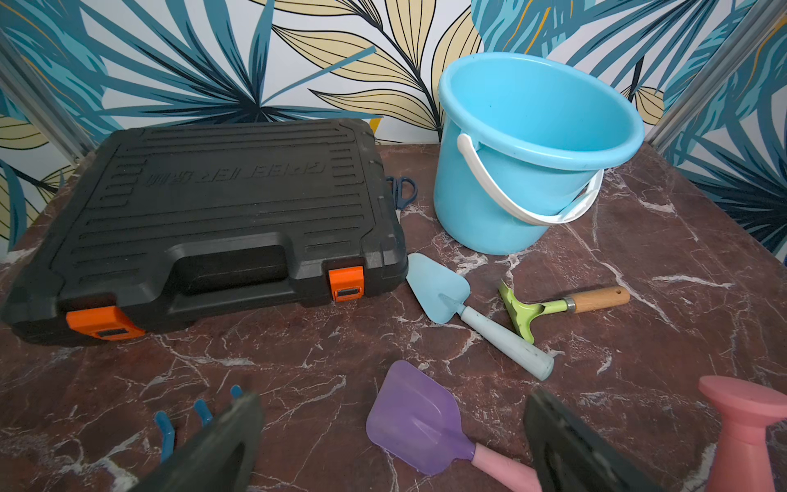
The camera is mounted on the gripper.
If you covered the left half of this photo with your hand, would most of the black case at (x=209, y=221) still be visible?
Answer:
No
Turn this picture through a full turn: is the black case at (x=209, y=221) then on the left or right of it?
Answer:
Left
